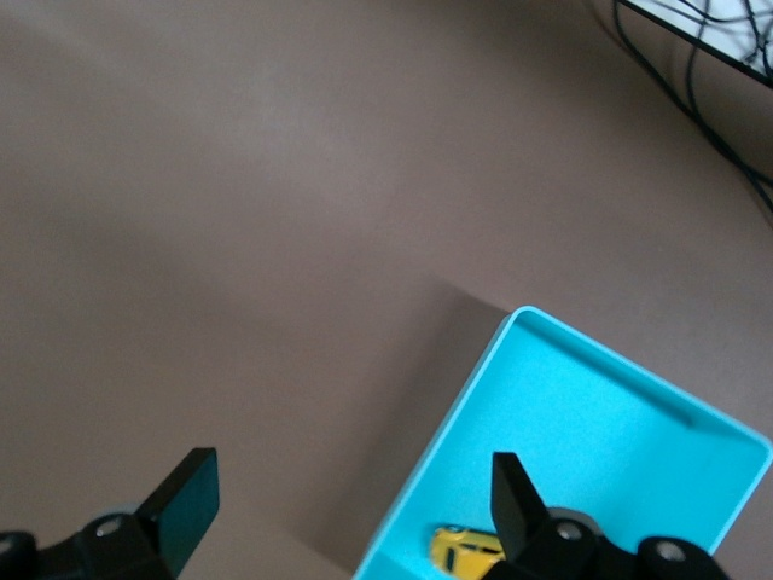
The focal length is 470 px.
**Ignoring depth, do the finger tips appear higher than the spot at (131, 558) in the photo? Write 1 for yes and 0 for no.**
1

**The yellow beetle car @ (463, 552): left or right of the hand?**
Right

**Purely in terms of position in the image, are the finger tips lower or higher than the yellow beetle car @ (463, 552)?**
Higher

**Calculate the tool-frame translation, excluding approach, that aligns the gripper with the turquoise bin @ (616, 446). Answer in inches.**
Right by 9.9 in, down by 5.5 in

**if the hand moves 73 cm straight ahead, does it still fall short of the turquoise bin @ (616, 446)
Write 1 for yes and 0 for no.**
0

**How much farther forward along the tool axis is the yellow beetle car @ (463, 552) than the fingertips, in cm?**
28.1 cm

